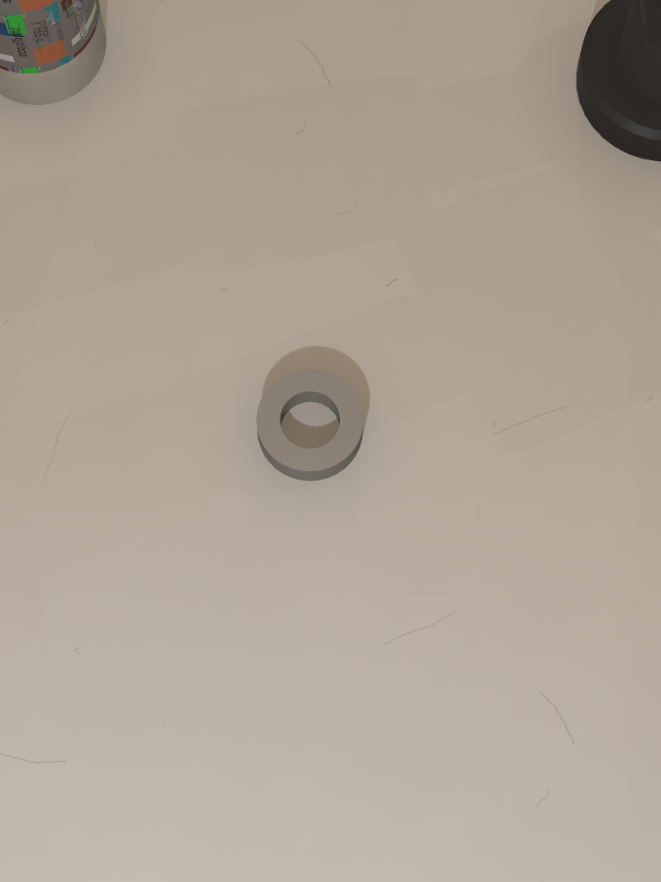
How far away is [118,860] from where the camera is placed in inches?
43.68

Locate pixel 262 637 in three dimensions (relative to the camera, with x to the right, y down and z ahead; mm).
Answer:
(-36, 103, 1142)

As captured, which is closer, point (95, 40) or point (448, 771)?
point (448, 771)

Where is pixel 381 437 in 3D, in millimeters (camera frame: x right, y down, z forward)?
(28, -2, 1173)

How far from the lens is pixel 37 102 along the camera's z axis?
4.022ft

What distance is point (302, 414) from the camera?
1.177 meters

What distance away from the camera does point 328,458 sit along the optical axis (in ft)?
3.774

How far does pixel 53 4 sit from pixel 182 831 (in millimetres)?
433

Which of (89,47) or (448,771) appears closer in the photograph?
(448,771)

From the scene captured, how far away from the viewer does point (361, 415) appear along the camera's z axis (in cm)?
115.7

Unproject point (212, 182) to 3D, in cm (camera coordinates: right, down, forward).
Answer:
(-6.6, -14.5, 121.6)

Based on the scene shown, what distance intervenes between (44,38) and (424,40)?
224 mm

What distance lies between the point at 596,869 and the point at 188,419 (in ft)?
1.052

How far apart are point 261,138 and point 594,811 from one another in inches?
16.34

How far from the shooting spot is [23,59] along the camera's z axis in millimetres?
1173

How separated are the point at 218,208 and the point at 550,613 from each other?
292 millimetres

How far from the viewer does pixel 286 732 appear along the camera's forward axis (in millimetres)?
1128

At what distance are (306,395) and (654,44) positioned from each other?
0.260 metres

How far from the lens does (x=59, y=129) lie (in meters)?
1.225

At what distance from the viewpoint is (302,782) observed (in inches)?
44.13
